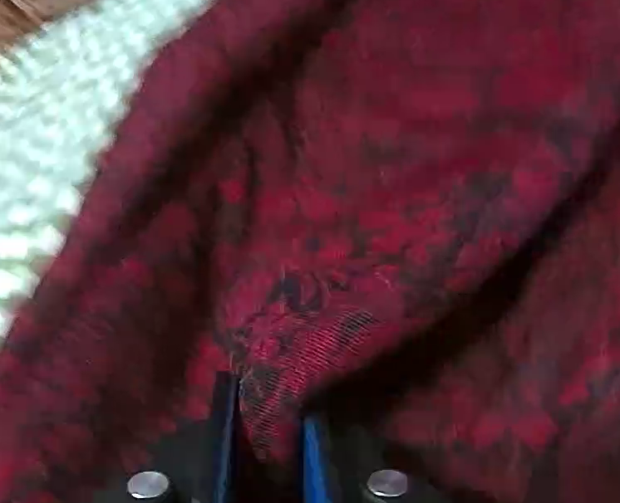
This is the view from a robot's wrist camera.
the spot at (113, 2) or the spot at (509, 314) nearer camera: spot at (509, 314)
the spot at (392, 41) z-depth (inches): 7.6
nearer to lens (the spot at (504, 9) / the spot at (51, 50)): spot at (504, 9)
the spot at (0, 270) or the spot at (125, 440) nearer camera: spot at (125, 440)
